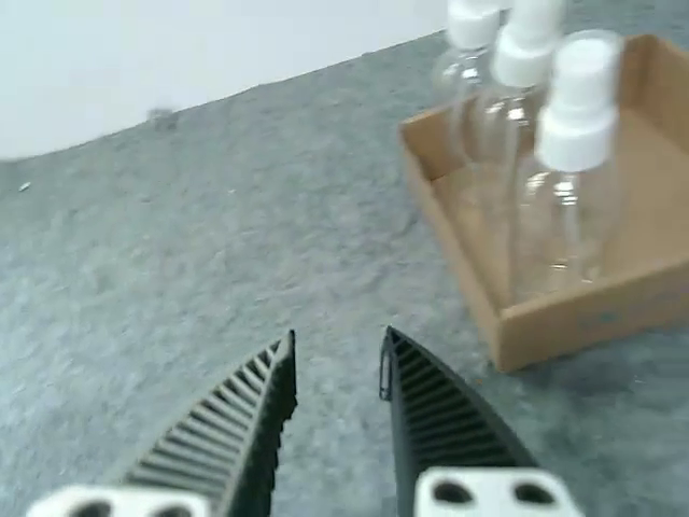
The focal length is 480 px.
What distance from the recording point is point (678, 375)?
0.22 meters

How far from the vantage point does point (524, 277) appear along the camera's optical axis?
0.897 feet

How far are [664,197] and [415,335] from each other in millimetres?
164

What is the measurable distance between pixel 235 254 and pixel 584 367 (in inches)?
9.17

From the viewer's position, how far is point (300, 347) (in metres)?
0.29

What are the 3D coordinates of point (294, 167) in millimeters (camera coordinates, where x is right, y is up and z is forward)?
(-40, 76, 394)

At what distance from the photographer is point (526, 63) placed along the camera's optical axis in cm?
19.3

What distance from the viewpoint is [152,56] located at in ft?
1.51

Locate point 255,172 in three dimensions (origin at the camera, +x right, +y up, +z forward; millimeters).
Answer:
(-73, 74, 404)

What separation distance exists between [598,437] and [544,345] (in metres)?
0.04

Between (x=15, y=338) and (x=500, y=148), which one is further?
(x=15, y=338)

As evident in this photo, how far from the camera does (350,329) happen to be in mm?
284

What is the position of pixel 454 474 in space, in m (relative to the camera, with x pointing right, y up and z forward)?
(0.017, -0.033, 0.075)

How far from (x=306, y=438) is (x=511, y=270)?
14.7 cm

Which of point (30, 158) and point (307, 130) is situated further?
point (30, 158)

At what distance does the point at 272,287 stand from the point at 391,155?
0.14m

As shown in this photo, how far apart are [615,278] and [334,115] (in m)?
0.29

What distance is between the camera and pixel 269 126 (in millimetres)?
441

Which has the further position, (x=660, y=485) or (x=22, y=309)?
(x=22, y=309)

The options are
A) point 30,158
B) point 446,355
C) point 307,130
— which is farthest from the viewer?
point 30,158

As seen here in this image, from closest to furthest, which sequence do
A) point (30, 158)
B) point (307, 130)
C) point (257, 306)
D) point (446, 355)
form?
point (446, 355) < point (257, 306) < point (307, 130) < point (30, 158)

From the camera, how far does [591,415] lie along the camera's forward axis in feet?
0.72

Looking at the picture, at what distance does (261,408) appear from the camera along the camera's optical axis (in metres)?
0.10
